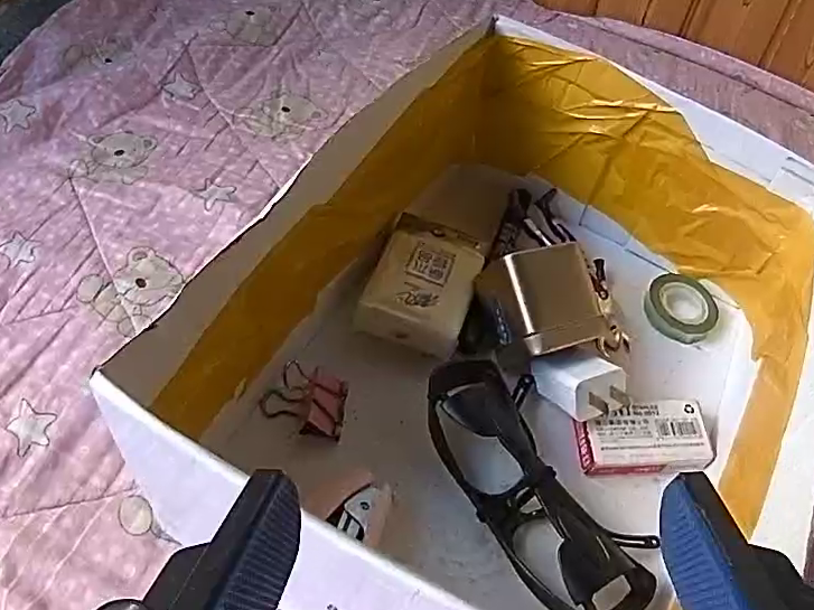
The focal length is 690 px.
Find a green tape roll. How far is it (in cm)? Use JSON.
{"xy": [684, 306], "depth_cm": 41.7}
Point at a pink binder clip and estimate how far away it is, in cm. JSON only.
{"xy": [312, 403], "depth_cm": 31.4}
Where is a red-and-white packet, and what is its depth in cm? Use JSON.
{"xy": [645, 437], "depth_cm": 33.9}
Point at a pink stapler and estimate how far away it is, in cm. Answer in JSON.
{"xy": [357, 507], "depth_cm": 29.9}
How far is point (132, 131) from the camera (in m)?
0.429
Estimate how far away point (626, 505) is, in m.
0.327
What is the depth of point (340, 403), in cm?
32.6
